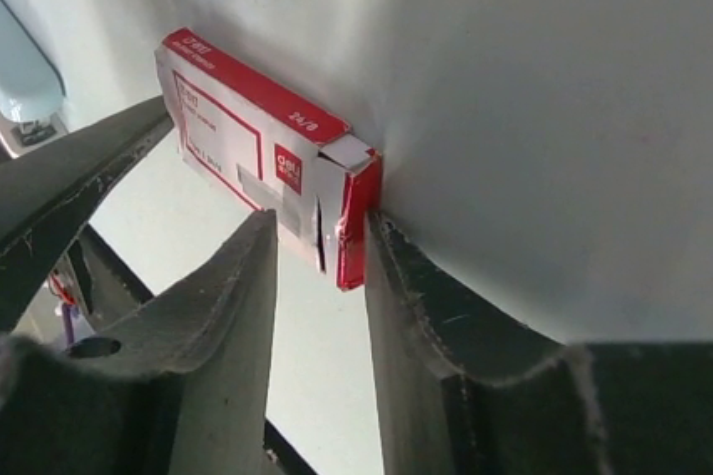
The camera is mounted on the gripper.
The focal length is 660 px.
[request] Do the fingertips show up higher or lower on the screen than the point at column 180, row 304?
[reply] higher
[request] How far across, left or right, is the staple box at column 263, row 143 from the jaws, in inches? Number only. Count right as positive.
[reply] -0.5
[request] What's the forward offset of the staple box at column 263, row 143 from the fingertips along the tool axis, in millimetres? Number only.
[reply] 16
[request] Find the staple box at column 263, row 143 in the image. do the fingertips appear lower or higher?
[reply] lower
